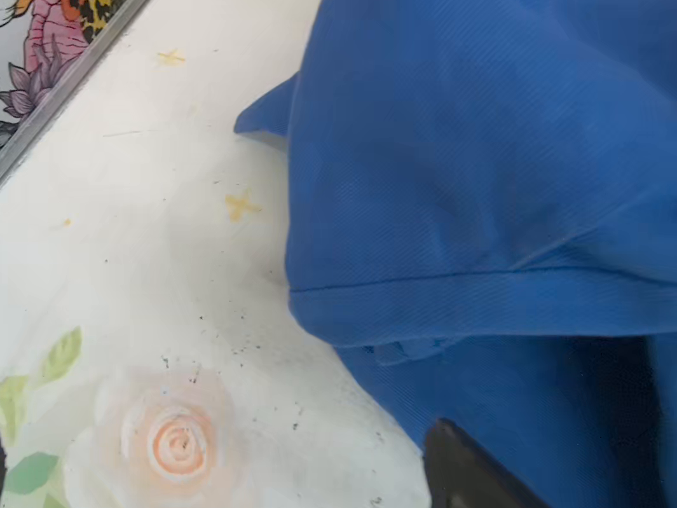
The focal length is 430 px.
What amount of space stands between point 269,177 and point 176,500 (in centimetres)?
17.8

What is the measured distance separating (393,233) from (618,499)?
0.172 m

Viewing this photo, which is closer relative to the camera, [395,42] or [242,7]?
[395,42]

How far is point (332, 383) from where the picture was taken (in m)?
0.242

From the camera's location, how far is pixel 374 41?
0.474 ft

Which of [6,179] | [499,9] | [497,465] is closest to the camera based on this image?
[497,465]

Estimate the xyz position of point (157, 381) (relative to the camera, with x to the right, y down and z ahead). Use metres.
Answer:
(-0.097, 0.064, 0.220)

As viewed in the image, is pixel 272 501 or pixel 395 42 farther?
pixel 272 501

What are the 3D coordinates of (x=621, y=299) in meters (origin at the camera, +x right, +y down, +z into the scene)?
(0.076, 0.011, 0.150)

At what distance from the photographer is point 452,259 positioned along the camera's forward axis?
158mm

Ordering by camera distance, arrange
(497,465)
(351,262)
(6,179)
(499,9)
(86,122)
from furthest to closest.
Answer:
(86,122) > (6,179) > (351,262) > (499,9) > (497,465)

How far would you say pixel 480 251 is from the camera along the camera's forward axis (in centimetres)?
15.2

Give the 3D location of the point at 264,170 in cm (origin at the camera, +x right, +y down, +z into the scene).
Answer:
(-5.1, -5.2, 28.1)

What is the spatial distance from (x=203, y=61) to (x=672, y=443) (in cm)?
31.2

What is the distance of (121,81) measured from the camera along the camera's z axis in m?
0.284

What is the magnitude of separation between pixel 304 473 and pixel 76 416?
0.389ft

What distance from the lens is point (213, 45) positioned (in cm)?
31.4

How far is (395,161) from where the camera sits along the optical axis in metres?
0.157

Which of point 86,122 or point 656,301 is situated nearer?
point 656,301

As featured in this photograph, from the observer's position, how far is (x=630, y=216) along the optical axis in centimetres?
13.4

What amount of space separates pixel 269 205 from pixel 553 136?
0.571ft

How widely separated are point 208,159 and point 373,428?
177 mm

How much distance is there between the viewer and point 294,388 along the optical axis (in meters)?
0.236
